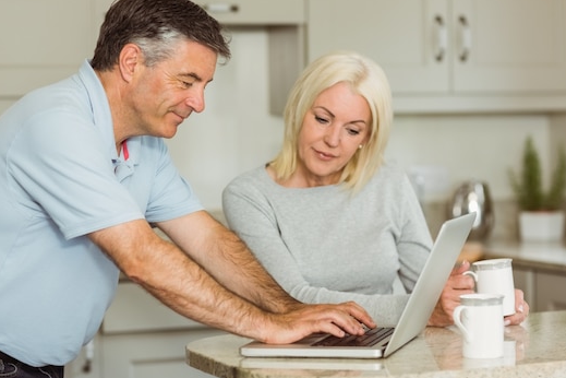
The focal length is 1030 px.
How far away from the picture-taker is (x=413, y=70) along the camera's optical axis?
12.2ft

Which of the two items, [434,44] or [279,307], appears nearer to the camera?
[279,307]

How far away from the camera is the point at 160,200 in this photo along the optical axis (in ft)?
6.99

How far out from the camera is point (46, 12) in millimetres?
3421

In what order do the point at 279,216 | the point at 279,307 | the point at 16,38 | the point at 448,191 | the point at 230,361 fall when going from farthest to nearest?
the point at 448,191 > the point at 16,38 > the point at 279,216 > the point at 279,307 > the point at 230,361

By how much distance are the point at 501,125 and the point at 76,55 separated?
177cm

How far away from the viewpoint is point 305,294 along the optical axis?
2.17m

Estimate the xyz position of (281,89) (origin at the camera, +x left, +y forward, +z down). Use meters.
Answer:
(0.00, 3.76, -0.36)

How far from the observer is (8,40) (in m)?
3.41

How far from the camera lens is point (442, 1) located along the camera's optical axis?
12.3 ft

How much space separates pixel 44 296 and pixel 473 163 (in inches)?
104

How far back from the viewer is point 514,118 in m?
4.24

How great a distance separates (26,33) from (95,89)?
65.3 inches

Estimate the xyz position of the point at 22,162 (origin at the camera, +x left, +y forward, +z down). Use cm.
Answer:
(44, 174, -5)

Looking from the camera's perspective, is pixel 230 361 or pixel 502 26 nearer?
pixel 230 361

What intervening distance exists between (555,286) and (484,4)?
1127 mm

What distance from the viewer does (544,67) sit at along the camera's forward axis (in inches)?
154

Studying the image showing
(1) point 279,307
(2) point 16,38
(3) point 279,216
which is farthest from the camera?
(2) point 16,38

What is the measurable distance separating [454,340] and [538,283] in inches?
63.5

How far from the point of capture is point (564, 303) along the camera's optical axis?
323cm

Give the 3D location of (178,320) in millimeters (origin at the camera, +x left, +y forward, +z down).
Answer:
(348, 3413, 437)

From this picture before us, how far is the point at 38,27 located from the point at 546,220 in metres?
2.04

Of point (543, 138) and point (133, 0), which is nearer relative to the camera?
point (133, 0)
